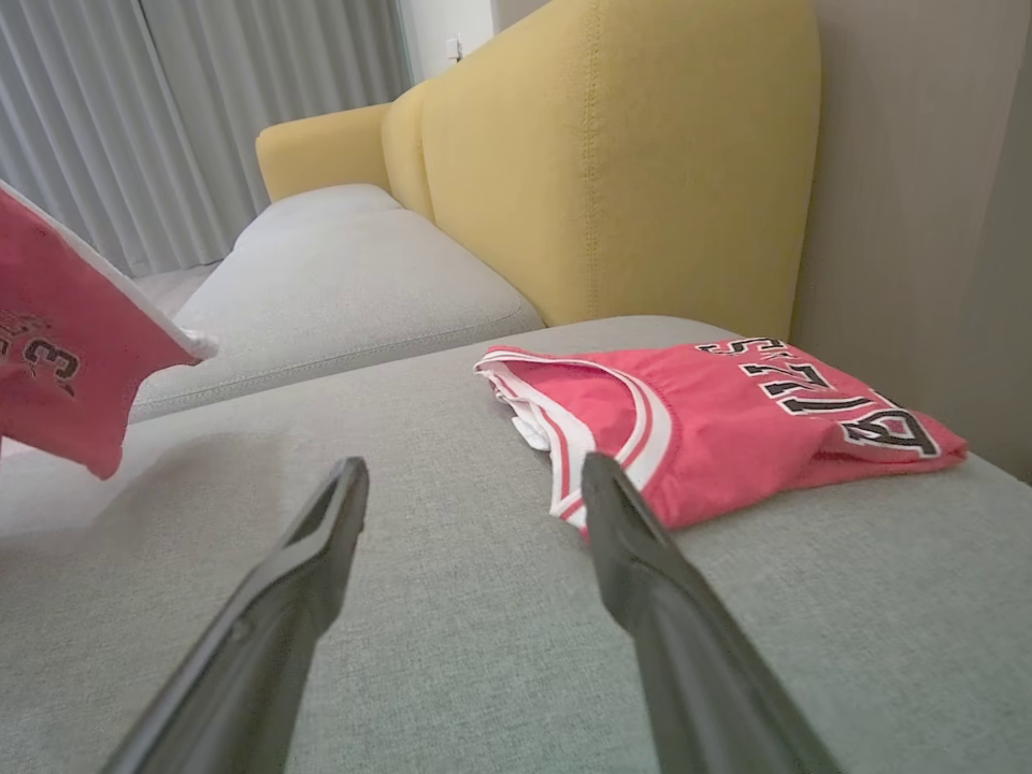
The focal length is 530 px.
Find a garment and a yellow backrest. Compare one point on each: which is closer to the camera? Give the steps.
Garment: pixel (731, 423), depth ≈ 26.1 cm
Yellow backrest: pixel (617, 127), depth ≈ 53.7 cm
Comparison: 26.1 < 53.7
Answer: garment
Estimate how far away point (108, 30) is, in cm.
273.9
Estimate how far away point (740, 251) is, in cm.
62.1
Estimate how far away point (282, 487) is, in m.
0.302
